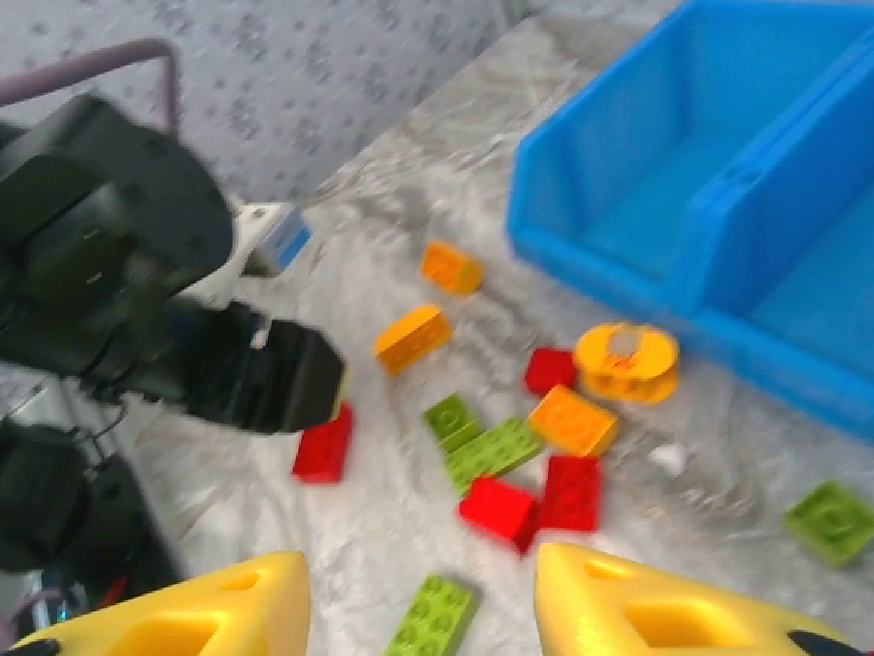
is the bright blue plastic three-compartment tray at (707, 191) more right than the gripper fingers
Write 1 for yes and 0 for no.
1

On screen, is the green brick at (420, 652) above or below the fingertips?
The green brick at (420, 652) appears below the fingertips in the image.

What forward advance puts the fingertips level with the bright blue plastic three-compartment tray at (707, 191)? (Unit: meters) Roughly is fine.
0.27 meters ahead.

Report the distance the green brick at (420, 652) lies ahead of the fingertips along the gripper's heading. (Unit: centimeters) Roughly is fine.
Something like 16 centimeters.

